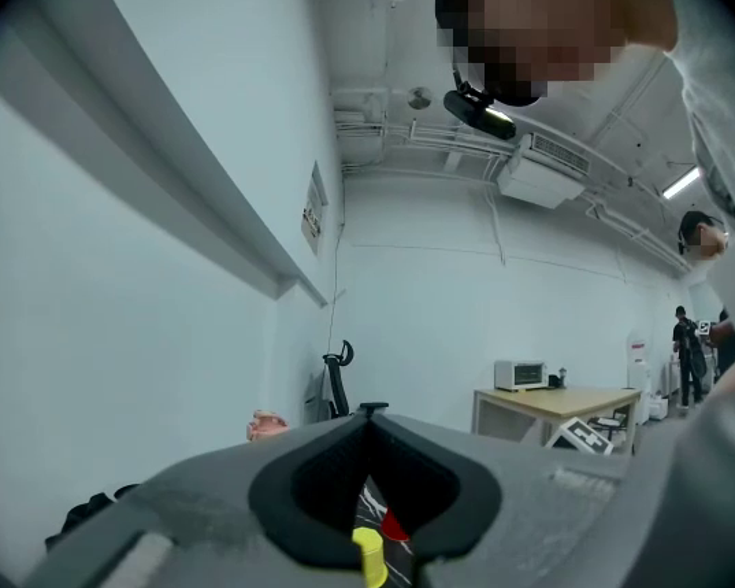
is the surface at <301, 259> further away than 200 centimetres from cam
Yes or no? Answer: no
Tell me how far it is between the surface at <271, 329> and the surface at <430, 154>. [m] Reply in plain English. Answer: The real-world distance between the surface at <271, 329> and the surface at <430, 154> is approximately 2.483 metres.
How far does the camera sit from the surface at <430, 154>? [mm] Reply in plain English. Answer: The distance between the lens and the surface at <430, 154> is 2150 millimetres.
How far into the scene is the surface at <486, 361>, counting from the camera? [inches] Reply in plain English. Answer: The estimated depth of the surface at <486, 361> from the camera is 66.8 inches.
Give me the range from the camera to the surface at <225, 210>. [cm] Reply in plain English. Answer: Looking through the camera, the surface at <225, 210> is about 58.4 centimetres away.
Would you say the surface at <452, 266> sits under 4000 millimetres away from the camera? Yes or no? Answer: yes
